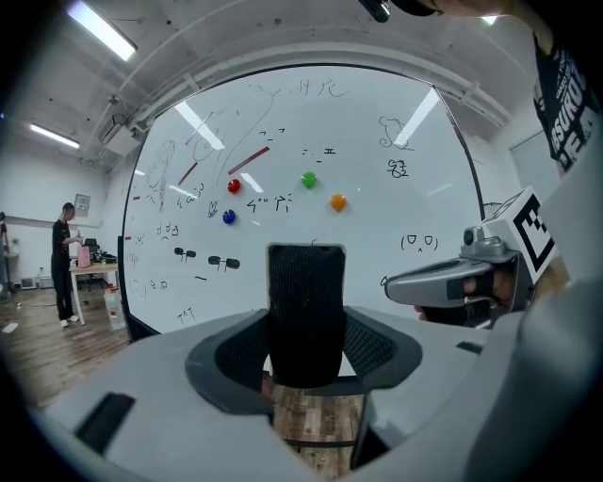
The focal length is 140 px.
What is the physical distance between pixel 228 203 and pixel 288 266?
267mm

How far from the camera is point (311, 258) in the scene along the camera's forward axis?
8.5cm

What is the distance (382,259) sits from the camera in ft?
0.80

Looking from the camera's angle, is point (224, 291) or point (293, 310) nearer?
point (293, 310)

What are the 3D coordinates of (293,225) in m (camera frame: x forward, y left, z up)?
(0.265, 0.017, 0.027)

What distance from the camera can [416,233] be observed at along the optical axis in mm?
240

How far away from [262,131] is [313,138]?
4.95 inches

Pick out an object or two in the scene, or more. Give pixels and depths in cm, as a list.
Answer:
- eraser (306, 310): 7.9 cm

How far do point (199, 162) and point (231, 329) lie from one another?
16.63 inches

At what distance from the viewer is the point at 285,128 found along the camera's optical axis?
0.28m

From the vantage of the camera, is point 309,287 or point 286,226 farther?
point 286,226

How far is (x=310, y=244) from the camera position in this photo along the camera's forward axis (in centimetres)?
26.0

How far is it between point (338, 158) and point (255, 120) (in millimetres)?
238

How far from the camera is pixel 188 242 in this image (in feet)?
0.95

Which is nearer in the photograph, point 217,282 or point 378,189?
point 378,189

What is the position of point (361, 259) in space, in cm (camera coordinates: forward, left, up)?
(24.9, -10.8, -3.6)

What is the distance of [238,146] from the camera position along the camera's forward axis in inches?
11.34

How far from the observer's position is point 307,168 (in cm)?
26.8
